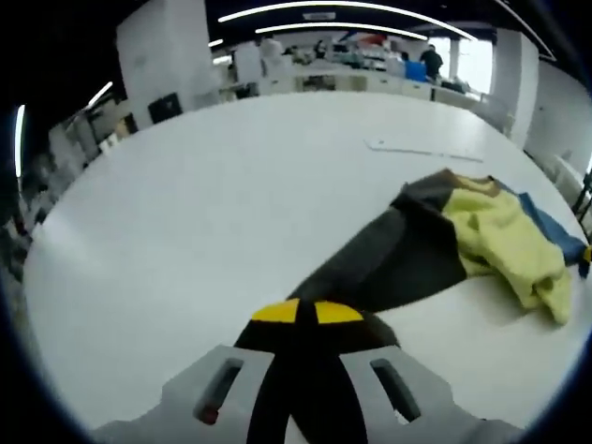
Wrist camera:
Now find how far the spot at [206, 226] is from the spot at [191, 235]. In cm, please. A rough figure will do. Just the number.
2
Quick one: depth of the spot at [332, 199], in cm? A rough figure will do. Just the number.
23
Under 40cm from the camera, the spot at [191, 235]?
yes
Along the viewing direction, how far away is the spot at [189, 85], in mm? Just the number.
1610
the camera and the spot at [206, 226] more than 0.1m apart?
yes
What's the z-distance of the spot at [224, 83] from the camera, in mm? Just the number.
1650
